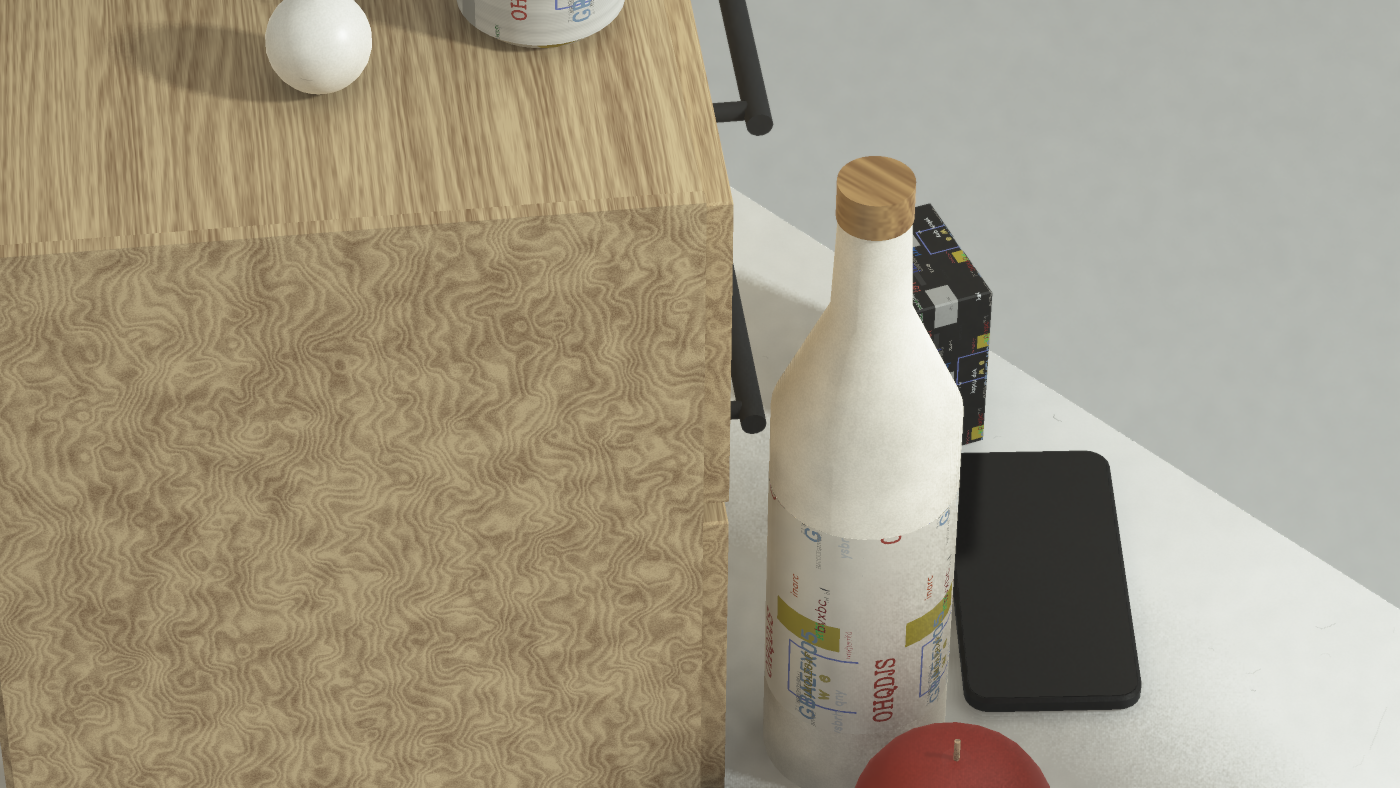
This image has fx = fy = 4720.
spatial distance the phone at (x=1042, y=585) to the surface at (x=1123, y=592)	3 cm
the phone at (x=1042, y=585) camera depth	204 cm
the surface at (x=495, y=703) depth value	188 cm
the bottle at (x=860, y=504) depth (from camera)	184 cm
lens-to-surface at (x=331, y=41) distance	174 cm
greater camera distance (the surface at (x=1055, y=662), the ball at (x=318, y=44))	The surface at (x=1055, y=662)
